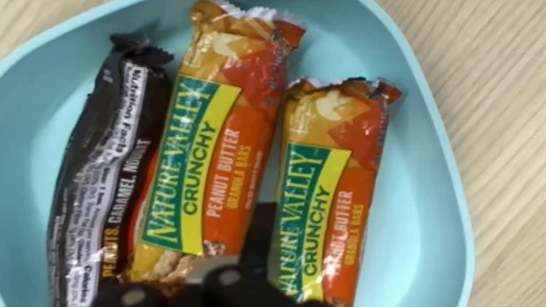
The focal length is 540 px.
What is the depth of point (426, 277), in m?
0.24
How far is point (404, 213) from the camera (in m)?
0.24
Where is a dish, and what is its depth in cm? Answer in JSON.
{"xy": [22, 121], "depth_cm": 21.4}
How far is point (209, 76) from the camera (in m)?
0.20
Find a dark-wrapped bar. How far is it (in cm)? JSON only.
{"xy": [101, 194], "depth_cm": 20.9}
